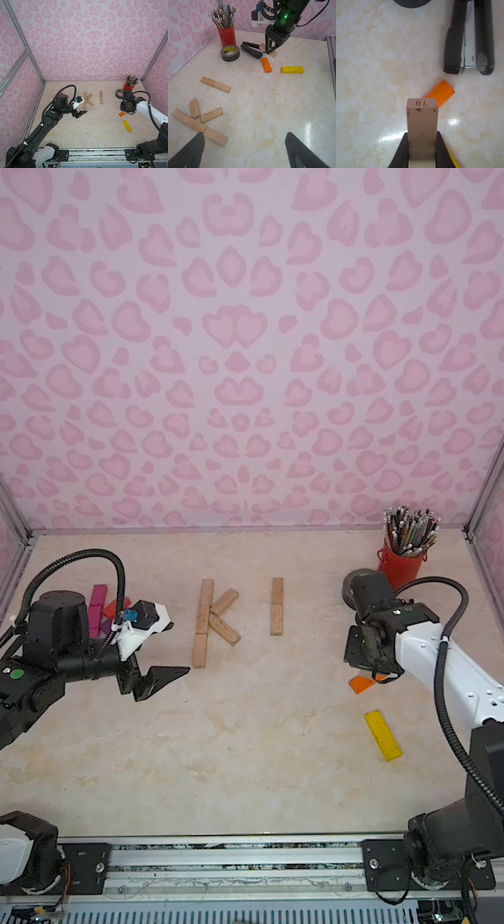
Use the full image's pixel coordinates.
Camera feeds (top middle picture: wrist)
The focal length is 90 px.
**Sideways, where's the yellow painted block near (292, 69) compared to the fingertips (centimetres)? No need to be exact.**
About 21 cm to the right, I think.

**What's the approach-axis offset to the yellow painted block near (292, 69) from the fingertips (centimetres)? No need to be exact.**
33 cm ahead.

